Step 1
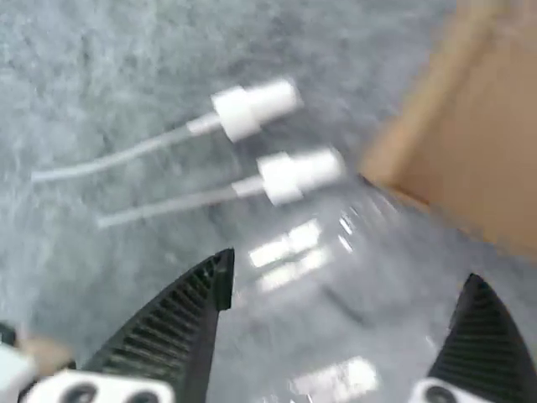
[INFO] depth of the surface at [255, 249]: 22.1 cm.
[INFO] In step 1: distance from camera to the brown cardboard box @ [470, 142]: 21.3 cm.
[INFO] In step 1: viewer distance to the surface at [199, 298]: 10.8 cm.
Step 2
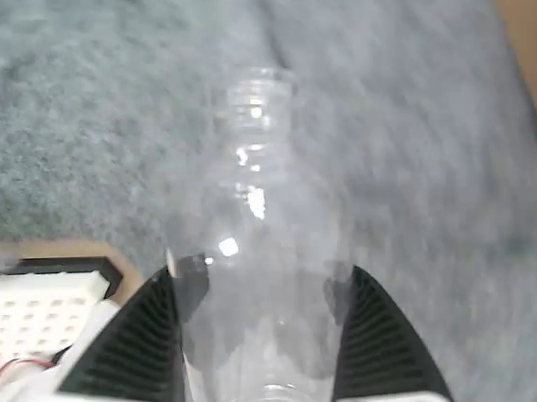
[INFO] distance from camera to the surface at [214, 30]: 15.7 cm.
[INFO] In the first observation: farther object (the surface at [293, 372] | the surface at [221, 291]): The surface at [293, 372].
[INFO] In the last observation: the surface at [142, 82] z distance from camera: 16.6 cm.
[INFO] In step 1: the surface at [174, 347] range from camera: 8.9 cm.
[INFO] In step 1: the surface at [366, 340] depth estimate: 22.5 cm.
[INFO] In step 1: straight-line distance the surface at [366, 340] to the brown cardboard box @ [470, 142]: 12.8 cm.
